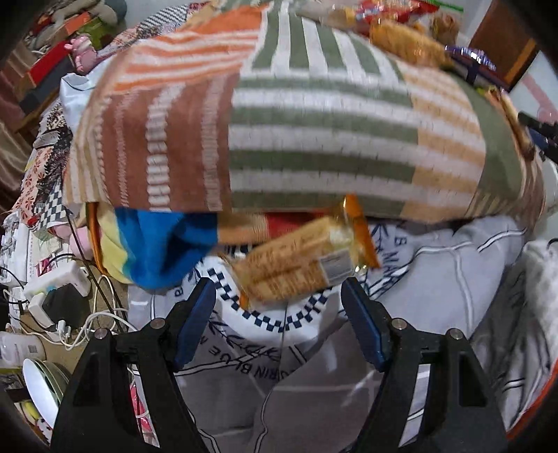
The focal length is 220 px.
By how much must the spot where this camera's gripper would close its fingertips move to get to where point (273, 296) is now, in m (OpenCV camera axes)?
(-0.005, 0.016, 0.017)

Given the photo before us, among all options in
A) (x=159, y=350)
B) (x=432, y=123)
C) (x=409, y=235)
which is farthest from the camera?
(x=409, y=235)

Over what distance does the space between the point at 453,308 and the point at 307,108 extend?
15.5 cm

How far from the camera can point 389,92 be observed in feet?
0.350

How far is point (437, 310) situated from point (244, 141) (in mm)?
158

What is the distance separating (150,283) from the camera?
164mm

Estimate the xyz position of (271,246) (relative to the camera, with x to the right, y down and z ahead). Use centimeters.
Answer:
(-0.6, 1.4, 13.9)

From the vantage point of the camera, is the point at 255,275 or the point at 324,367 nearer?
the point at 324,367

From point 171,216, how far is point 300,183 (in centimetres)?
9.6

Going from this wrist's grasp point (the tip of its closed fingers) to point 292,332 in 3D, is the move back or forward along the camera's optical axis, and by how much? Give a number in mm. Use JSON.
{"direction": "forward", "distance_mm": 33}

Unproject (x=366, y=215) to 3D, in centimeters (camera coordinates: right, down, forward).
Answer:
(6.9, -0.8, 16.3)

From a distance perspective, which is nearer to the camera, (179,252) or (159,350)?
(159,350)

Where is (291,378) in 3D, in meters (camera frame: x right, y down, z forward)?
(0.007, 0.103, 0.116)

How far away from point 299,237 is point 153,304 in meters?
0.168

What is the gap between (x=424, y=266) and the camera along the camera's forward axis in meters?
0.119

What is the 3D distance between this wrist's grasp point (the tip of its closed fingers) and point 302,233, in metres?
0.033

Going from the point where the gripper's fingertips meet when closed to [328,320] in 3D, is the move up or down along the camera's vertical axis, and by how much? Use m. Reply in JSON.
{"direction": "down", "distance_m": 0.038}

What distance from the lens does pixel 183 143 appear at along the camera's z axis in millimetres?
118

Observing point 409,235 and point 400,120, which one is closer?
point 400,120

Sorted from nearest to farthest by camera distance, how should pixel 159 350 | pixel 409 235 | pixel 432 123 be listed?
1. pixel 159 350
2. pixel 432 123
3. pixel 409 235

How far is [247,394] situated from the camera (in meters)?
0.145

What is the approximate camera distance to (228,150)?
0.119m

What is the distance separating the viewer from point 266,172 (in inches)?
5.02

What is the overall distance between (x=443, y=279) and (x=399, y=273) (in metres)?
0.033

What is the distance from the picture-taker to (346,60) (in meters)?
0.116

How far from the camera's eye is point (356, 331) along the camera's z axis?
0.280 feet

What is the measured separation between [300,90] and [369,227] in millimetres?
112
